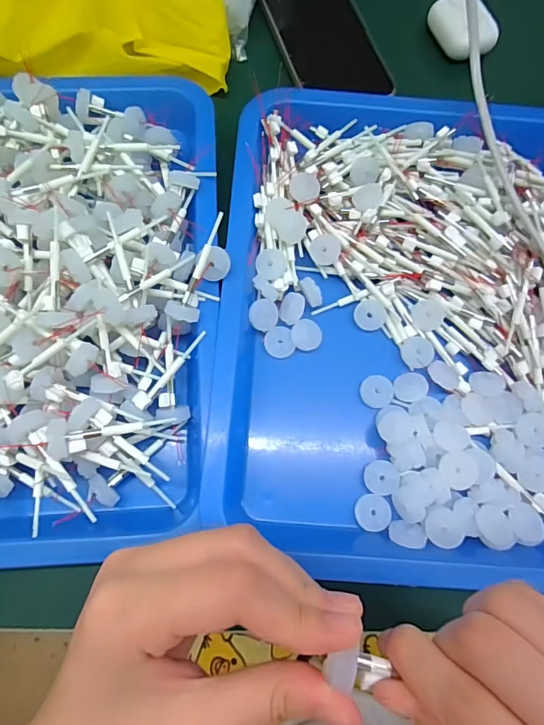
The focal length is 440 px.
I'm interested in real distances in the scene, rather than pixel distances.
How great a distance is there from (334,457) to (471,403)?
93 mm

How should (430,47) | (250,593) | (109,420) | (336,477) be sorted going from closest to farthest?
(250,593), (109,420), (336,477), (430,47)

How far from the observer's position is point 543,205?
30.8cm

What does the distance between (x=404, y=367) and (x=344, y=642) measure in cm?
18.8

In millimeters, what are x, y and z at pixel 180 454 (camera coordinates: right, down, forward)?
(-57, 58, 275)

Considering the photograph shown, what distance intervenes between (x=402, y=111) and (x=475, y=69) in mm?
51

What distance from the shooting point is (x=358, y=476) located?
10.77 inches

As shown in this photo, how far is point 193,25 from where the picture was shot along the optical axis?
33.1cm

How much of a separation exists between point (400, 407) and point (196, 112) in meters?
0.255

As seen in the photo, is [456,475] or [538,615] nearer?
[538,615]

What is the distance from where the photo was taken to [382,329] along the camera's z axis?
300 mm

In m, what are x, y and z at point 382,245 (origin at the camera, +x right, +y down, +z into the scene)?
(0.076, -0.081, 0.299)

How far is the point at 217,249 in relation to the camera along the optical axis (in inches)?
10.52

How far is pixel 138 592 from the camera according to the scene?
0.450 feet

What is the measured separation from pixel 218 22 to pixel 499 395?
346 millimetres

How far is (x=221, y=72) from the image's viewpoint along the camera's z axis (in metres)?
0.339

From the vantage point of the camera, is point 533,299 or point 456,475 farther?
point 533,299

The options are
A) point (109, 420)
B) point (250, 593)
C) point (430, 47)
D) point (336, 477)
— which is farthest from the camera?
point (430, 47)

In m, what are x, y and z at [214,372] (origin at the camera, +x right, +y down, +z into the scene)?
(-0.034, 0.006, 0.260)

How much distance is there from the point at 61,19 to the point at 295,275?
0.259 metres

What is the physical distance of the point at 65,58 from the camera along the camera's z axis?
32.2 centimetres

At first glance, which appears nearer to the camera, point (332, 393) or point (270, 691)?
point (270, 691)

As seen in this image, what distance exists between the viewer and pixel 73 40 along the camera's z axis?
1.051 feet
